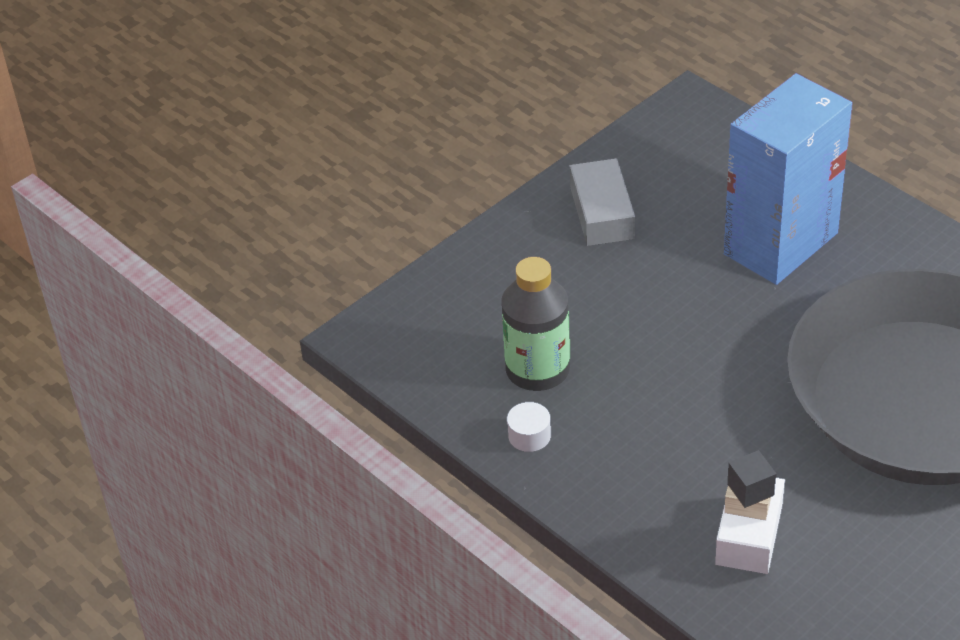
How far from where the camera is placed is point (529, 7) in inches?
145.67

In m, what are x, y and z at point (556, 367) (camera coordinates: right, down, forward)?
(0.068, 0.042, 1.746)

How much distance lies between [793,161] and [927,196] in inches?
63.59

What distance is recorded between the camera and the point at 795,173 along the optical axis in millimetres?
1752

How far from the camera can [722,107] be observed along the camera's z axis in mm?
2021

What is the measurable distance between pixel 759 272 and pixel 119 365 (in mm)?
635

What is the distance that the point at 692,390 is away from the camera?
175.1cm

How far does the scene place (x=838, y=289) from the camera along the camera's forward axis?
1.768m

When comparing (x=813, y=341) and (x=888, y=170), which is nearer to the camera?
(x=813, y=341)

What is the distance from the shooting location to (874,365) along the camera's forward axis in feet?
5.760

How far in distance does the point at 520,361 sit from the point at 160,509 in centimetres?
34.0

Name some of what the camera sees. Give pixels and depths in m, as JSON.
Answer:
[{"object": "box", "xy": [786, 177], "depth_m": 1.743}, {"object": "cap", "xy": [529, 427], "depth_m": 1.700}]

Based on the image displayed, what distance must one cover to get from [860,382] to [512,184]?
5.453 feet

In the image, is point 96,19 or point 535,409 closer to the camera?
point 535,409

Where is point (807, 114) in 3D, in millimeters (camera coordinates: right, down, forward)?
(292, -183, 1757)

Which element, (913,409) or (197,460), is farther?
(913,409)

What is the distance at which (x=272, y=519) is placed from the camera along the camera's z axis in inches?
57.24

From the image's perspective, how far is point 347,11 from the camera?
3.720 m
